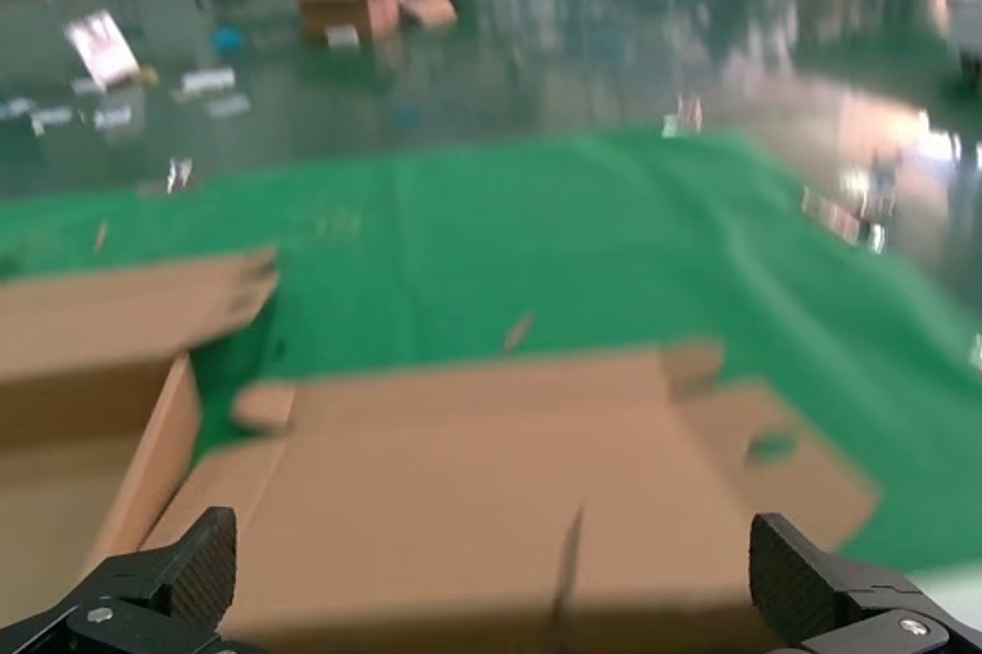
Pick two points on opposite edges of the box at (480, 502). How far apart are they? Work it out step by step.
Real span ≈ 32.8 cm
Edge pixels: (168, 506), (871, 498)
Apparent span = sqrt((871 - 168)^2 + (506 - 498)^2) = 703 px
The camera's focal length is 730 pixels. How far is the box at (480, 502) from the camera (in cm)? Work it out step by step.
Distance = focal length * real span / apparent span = 730 * 32.8 / 703 = 34.1 cm
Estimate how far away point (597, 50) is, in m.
4.04
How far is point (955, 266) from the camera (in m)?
2.06
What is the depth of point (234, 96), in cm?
365.8
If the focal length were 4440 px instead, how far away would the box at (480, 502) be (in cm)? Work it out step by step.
Distance = focal length * real span / apparent span = 4440 * 32.8 / 703 = 207.2 cm
